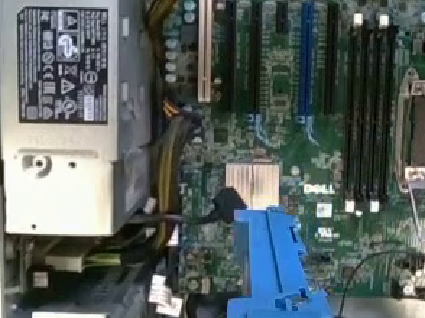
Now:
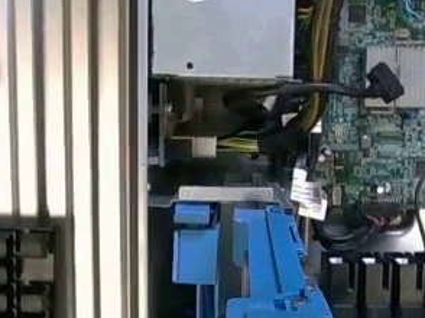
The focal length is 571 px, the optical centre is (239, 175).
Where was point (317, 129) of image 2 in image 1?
[172, 243]
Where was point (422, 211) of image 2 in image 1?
hidden
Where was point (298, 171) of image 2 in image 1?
[157, 277]
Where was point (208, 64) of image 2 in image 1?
[48, 225]
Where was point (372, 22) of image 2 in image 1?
[233, 142]
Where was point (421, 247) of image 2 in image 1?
out of view
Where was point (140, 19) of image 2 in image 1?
out of view
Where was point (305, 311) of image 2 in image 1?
on the gripper
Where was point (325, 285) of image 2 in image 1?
out of view
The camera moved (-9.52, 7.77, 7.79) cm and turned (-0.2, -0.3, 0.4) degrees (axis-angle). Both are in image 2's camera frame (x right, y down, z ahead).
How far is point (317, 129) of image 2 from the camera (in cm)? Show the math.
Match in image 1: (172, 243)
Lens distortion: small
With the camera's turn undone = (172, 243) rotated by (0.2, 0.3, -0.4) degrees = (176, 241)
Parallax in x = 176 - 317 = -141 px
Pixels from centre = 176 - 239 = -63 px
Depth = (focal length · move right - pixels from centre · move ahead) / parallax = (571 · (-9.52) - (-63) · 7.79) / (-141) = (-5435.92 - (-490.77)) / (-141) = -4945.15 / (-141) = 35.1 cm
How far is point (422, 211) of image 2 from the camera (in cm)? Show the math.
Match in image 1: hidden, so can't triangulate
Depth ≈ 42.3 cm
